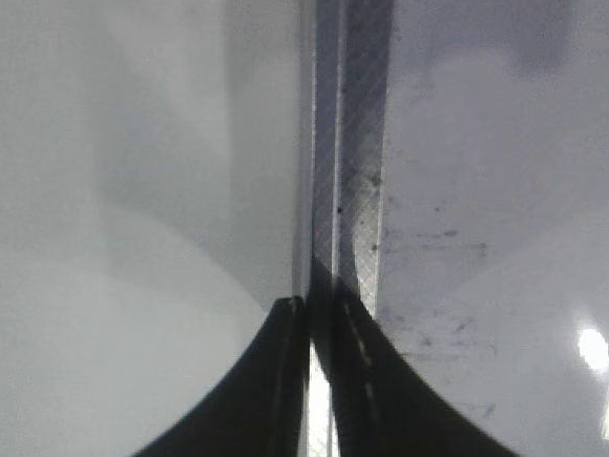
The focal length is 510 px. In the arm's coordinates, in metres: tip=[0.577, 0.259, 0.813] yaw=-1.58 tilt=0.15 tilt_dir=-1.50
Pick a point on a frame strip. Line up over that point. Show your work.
Frame strip: at (356, 174)
Spot straight below the gripper: (315, 328)
Error right in the picture ≈ 0.009 m
Error up in the picture ≈ 0.040 m
Picture right, in the arm's axes = (cos(yaw), sin(yaw)) = (cos(-1.58), sin(-1.58)) = (-0.009, -1.000)
Picture up, in the arm's axes = (-sin(yaw), cos(yaw)) = (1.000, -0.009)
Move = error right × picture right + error up × picture up = 0.009 × (-0.009, -1.000) + 0.040 × (1.000, -0.009) = (0.040, -0.009) m
New position = tip + move = (0.577, 0.259) + (0.040, -0.009) = (0.617, 0.250) m
Distance to move = √(0.040² + (-0.009)²) = 0.041 m
Lined up already (within 0.02 m)? 0.041 ≥ 0.02, so no
